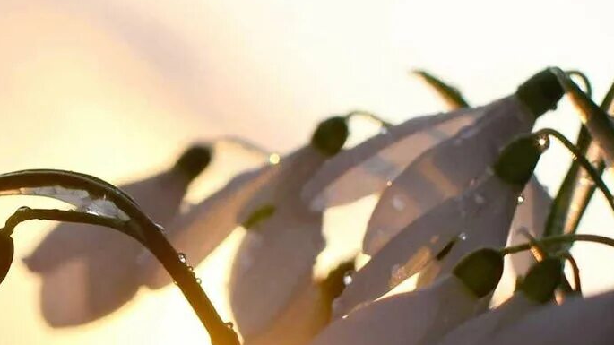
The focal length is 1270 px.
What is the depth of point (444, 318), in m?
0.114
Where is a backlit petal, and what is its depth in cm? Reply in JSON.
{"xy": [444, 170], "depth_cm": 12.6}
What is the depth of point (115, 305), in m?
0.138
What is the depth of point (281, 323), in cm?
13.3
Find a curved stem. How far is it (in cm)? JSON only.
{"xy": [146, 237], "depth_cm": 11.7}
